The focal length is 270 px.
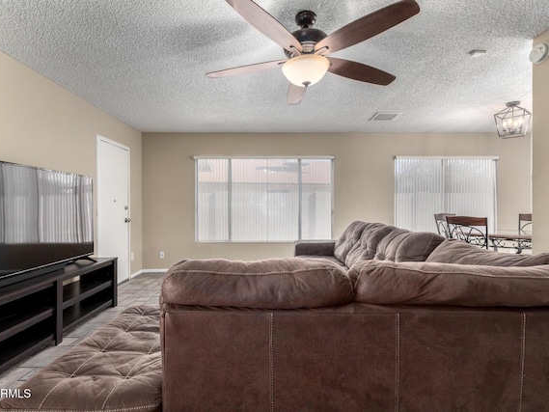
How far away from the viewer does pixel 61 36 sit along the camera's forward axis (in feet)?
6.64

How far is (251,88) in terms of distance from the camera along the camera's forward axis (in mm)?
2962

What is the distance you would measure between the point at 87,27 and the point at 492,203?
5934 mm

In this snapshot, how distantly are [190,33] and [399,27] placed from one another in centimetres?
151

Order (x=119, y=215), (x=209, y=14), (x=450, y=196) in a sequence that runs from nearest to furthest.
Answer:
(x=209, y=14)
(x=119, y=215)
(x=450, y=196)

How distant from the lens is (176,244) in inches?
186

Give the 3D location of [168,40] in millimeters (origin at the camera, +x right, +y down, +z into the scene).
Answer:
(-809, -1263, 2081)

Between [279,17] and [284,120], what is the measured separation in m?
2.21

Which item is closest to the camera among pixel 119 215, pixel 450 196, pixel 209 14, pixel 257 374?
pixel 257 374

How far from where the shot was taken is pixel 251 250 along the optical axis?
4761mm

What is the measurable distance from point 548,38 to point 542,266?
207 cm

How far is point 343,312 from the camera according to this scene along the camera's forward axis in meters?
0.90

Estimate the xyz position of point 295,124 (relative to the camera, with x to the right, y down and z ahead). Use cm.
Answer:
(33, -127, 431)

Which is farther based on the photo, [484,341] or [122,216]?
[122,216]

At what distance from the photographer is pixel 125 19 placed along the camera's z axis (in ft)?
6.09

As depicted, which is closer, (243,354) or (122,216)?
(243,354)

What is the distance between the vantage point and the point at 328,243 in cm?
366

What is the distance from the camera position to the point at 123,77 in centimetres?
268

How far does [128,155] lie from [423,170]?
4875 mm

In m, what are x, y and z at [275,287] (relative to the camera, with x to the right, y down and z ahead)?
(0.00, 0.27, 0.90)

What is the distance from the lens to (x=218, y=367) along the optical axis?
2.88ft

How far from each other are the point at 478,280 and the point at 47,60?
11.0ft
